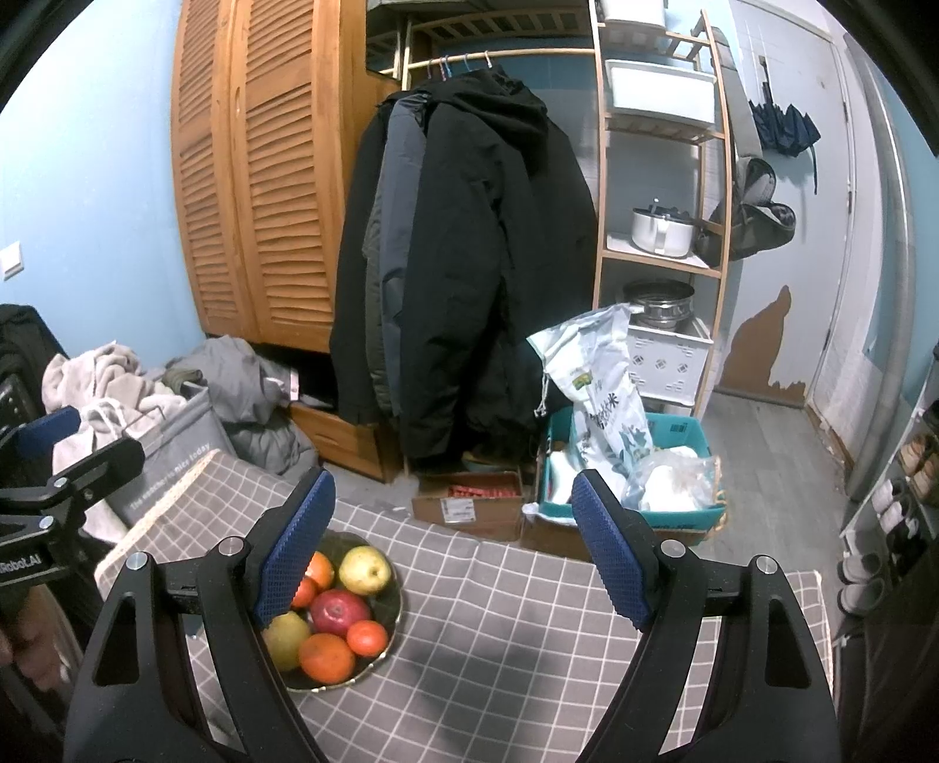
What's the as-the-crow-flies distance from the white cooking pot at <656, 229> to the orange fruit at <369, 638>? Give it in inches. 33.9 in
